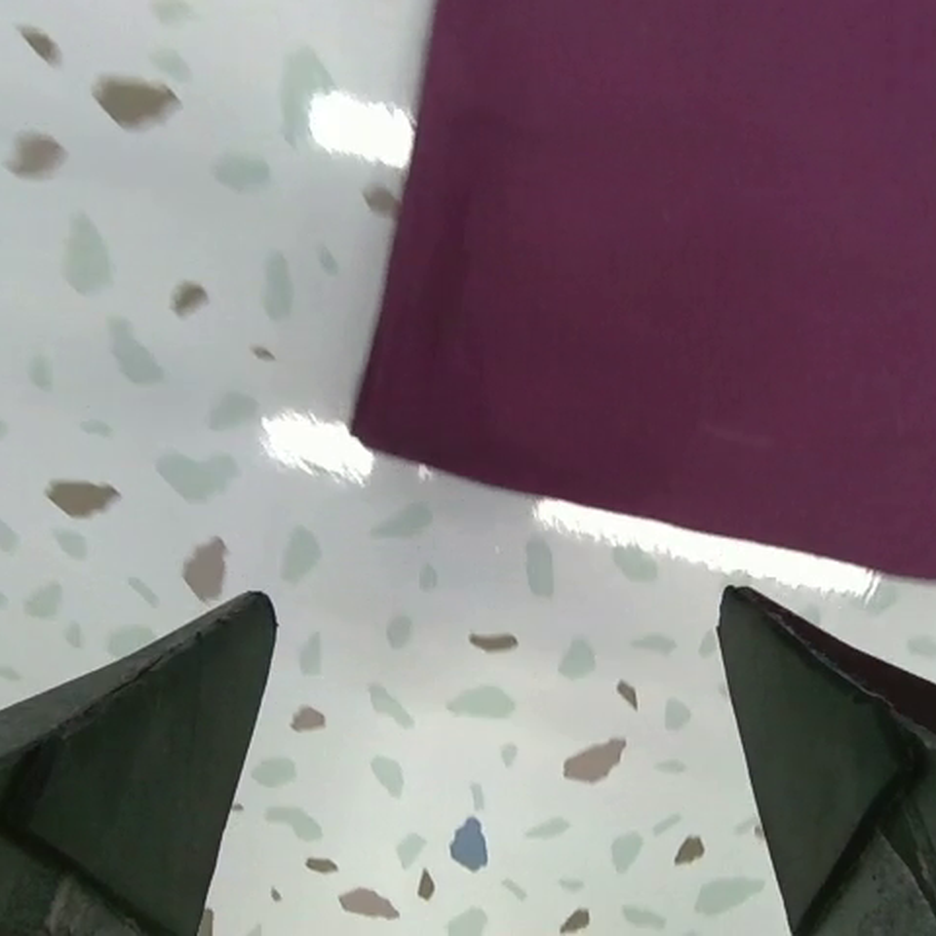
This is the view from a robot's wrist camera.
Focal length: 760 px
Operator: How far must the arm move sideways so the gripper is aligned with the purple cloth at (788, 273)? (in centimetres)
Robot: right: 7.3 cm
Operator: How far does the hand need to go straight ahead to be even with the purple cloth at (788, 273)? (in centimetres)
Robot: 8.7 cm
